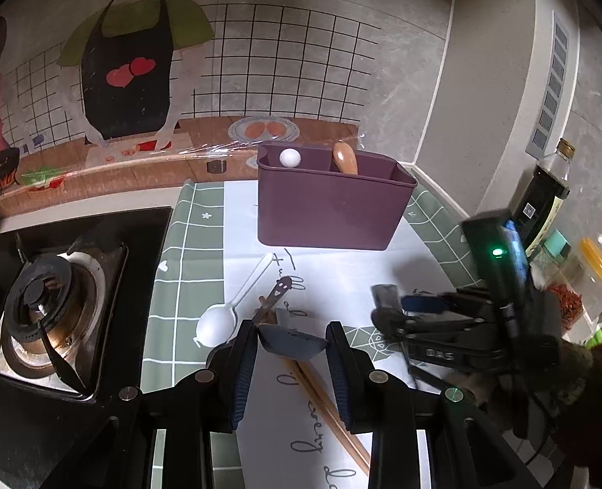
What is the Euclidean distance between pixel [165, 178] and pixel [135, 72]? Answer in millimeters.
about 197 millimeters

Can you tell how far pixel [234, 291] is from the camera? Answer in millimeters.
about 261 millimeters

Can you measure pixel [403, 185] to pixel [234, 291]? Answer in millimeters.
about 224 millimeters

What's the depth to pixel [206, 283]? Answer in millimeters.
about 261 millimeters

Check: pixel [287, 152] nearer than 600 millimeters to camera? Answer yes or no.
yes

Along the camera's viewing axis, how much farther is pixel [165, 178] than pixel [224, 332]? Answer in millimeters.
about 170 millimeters

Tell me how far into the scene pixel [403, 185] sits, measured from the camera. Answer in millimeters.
about 278 millimeters

